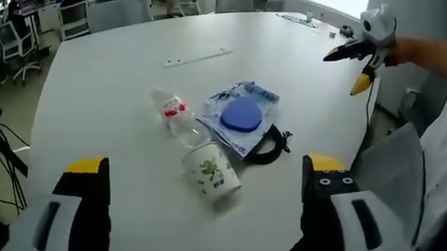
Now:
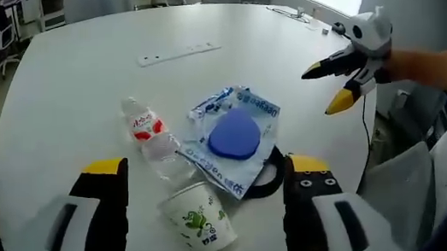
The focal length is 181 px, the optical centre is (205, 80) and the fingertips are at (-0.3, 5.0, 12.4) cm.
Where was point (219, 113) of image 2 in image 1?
[229, 100]
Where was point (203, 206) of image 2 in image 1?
[215, 157]
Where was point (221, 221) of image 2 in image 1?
[228, 170]
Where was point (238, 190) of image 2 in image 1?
[242, 151]
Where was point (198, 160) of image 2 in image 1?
[212, 127]
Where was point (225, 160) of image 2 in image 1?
[233, 131]
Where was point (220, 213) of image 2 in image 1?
[227, 164]
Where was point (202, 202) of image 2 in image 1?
[214, 154]
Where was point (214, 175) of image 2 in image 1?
[224, 138]
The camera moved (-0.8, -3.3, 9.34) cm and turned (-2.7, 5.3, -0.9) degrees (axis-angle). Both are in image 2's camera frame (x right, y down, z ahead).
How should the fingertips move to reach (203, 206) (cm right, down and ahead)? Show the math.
Match in image 1: (215, 157)
Lens distortion: too large to triangulate
Depth by eye ~ 15.8 cm
Right of the camera ~ -0.2 cm
Down from the camera ~ 13.4 cm
Offset = (right, down, depth) - fingertips = (-0.2, 13.4, 15.8) - (-0.3, 5.0, 12.4) = (0.1, 8.4, 3.4) cm
Between the fingers? no
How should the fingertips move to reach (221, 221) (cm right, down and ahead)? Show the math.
Match in image 1: (228, 170)
Lens distortion: too large to triangulate
Depth by eye ~ 14.9 cm
Right of the camera ~ 1.7 cm
Down from the camera ~ 15.1 cm
Offset = (right, down, depth) - fingertips = (1.7, 15.1, 14.9) - (-0.3, 5.0, 12.4) = (2.0, 10.1, 2.5) cm
Between the fingers? no
